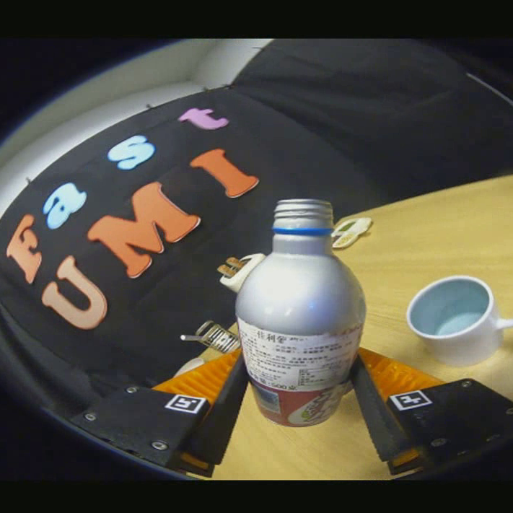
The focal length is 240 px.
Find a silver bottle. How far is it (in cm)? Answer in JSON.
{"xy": [300, 303], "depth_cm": 8.9}
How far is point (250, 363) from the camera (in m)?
0.108
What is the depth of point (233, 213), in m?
0.677
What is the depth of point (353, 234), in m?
0.512
